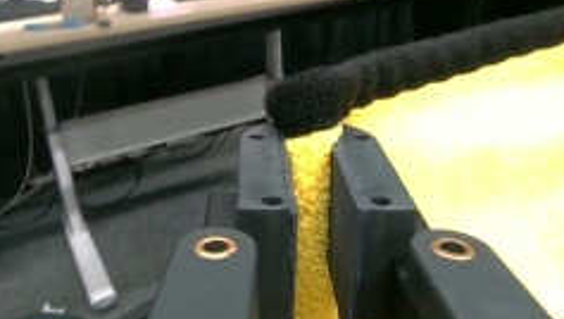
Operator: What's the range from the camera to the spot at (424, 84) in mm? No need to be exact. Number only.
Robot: 136
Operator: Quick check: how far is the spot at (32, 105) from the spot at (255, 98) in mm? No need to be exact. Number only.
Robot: 749
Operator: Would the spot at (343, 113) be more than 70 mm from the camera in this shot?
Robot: Yep
